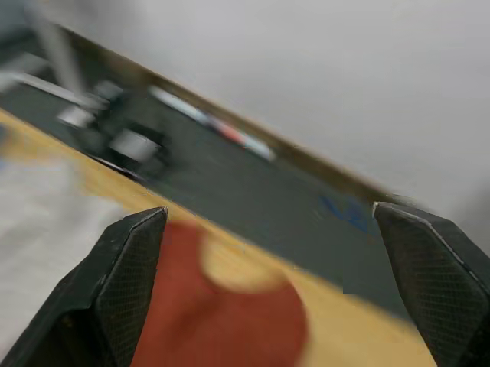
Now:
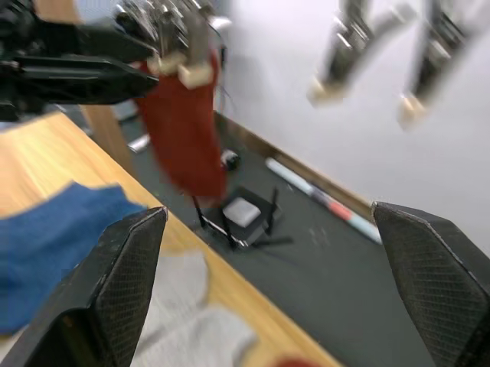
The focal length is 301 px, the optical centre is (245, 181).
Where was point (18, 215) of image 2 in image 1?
out of view
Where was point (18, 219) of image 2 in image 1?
out of view
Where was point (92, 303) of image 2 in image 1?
on the gripper
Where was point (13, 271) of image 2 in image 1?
out of view
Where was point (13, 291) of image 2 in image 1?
out of view
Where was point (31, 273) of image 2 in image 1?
out of view
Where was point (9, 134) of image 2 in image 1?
out of view
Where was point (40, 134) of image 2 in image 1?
out of view
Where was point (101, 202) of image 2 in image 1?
out of view
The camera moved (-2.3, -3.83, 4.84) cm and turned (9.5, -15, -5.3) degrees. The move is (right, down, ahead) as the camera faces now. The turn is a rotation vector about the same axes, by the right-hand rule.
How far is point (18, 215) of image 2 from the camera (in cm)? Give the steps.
In image 1: out of view, so can't triangulate
Depth by eye: about 36.8 cm
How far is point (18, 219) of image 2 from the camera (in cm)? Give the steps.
In image 1: out of view, so can't triangulate
Depth by eye: about 36.4 cm
